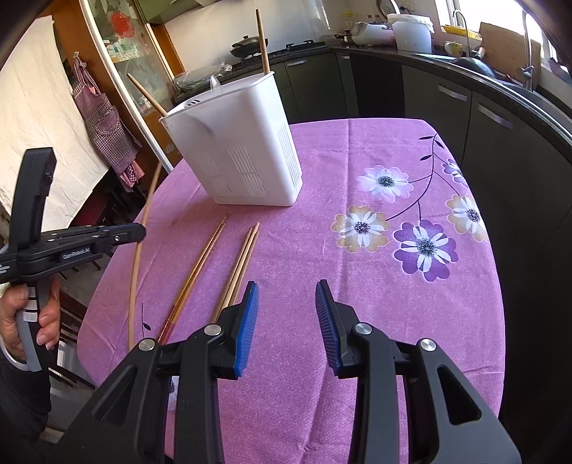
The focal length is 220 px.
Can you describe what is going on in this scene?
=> In a kitchen with dark cabinets, a table with a purple flowered cloth holds a white container and several thin wooden sticks. A hand on the left is holding a black gripper device near one of the sticks. Another gripper with blue-tipped jaws reaches in from the bottom of the view.
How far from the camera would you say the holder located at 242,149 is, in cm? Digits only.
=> 21.7
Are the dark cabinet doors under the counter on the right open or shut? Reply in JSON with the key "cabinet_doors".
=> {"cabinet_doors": "shut"}
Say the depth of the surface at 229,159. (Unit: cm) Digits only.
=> 23.4
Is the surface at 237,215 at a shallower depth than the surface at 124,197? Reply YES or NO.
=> YES
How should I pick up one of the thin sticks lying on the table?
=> Grip it lightly around the middle and lift it straight up without disturbing the sticks beside it.
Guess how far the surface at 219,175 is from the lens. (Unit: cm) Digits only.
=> 26.3
